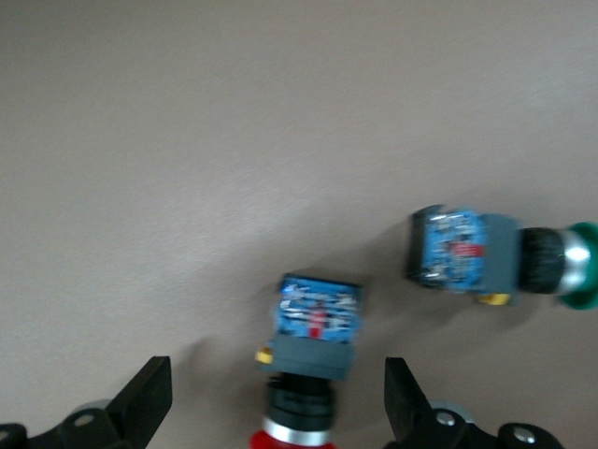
(1) How long would a straight line from the surface at <201, 358> to the red-capped button at <314, 340> be? A rough figure will do.
Solution: ~6 centimetres
(2) How long would a straight line from the surface at <533, 27> to the surface at <116, 392> be? A rough figure will do.
Solution: ~28 centimetres
(3) How long would a straight line from the surface at <90, 370> to the surface at <113, 26> be? A rough figure will do.
Solution: ~17 centimetres
(4) How long would a straight line from the surface at <95, 222> to the surface at <60, 432> be? A rough figure will do.
Solution: ~10 centimetres
(5) Is it the case that the surface at <90, 370> lies farther from the camera than the red-capped button at <314, 340>? (Y/N)
Solution: Y
(6) What distance separates the surface at <95, 222> from the camera? A rough figure will do.
Solution: ~18 centimetres
